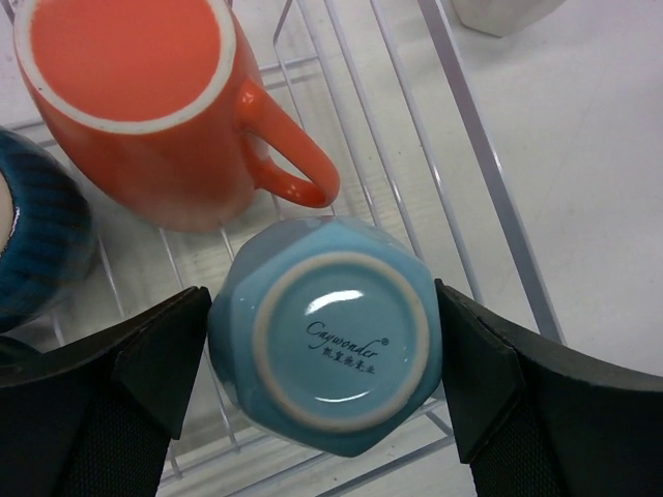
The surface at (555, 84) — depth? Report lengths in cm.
Approximately 28.5 cm
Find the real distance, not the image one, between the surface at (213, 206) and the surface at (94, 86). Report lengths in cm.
Approximately 6.6 cm
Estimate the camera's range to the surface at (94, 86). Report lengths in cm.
Approximately 10.8 cm
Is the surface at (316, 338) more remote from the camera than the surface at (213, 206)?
No
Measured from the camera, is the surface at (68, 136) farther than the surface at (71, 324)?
No
